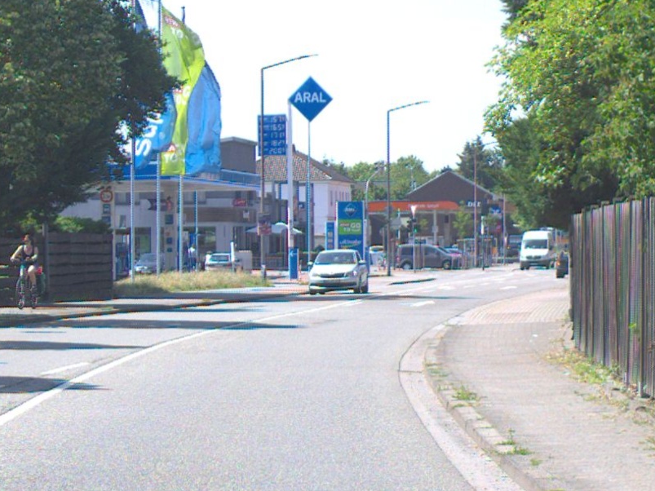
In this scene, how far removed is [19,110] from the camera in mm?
53520

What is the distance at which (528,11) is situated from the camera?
1479 inches

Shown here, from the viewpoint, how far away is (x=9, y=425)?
23.3m

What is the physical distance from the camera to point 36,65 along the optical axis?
5245cm

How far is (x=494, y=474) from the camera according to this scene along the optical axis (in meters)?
19.2

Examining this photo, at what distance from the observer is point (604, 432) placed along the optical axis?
2210 centimetres

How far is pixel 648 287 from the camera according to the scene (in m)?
29.4
